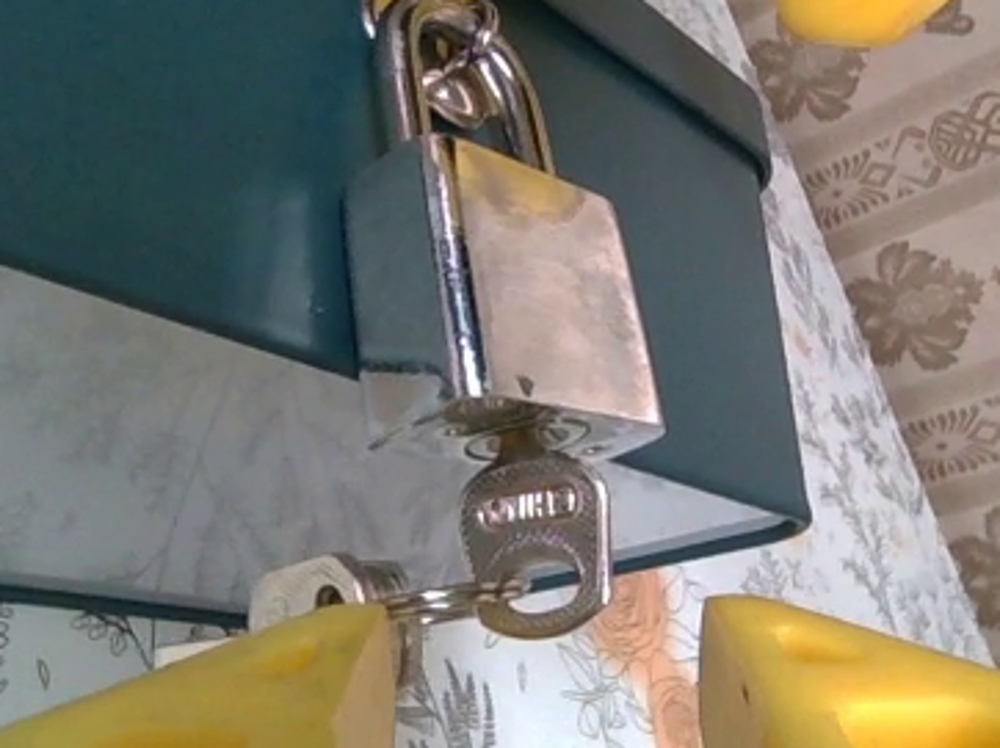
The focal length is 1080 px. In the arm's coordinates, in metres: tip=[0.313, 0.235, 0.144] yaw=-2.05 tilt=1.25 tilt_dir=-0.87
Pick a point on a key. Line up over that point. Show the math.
Key: pixel (537, 503)
Going straight down, the gripper lands at: (508, 660)
Error right in the image: about -0.002 m
Error up in the image: about 0.012 m
Image right, in the arm's axes = (cos(yaw), sin(yaw)) = (cos(-2.05), sin(-2.05)) = (-0.461, -0.887)
Image up, in the arm's axes = (-sin(yaw), cos(yaw)) = (0.887, -0.461)
Move = error right * image right + error up * image up = -0.002 * (-0.461, -0.887) + 0.012 * (0.887, -0.461) = (0.012, -0.004) m
Goal = tip + move = (0.313, 0.235) + (0.012, -0.004) = (0.325, 0.231) m
Length of the move = sqrt(0.012^2 + (-0.004)^2) = 0.013 m
Already lined up (within 0.02 m)? 0.013 < 0.02, so yes
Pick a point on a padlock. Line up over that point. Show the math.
Padlock: pixel (501, 324)
Going straight down, the gripper lands at: (508, 660)
Error right in the image: about -0.014 m
Error up in the image: about 0.023 m
Image right, in the arm's axes = (cos(yaw), sin(yaw)) = (cos(-2.05), sin(-2.05)) = (-0.461, -0.887)
Image up, in the arm's axes = (-sin(yaw), cos(yaw)) = (0.887, -0.461)
Move = error right * image right + error up * image up = -0.014 * (-0.461, -0.887) + 0.023 * (0.887, -0.461) = (0.027, 0.002) m
Goal = tip + move = (0.313, 0.235) + (0.027, 0.002) = (0.340, 0.237) m
Length of the move = sqrt(0.027^2 + 0.002^2) = 0.027 m
Already lined up (within 0.02 m)? 0.027 >= 0.02, so no
